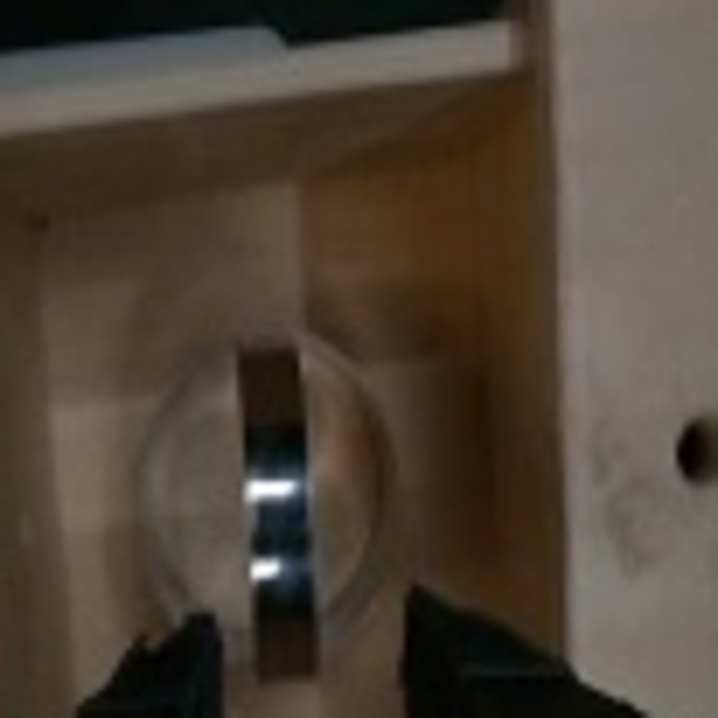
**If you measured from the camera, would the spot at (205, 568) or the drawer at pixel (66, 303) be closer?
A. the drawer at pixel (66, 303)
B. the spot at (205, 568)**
B.

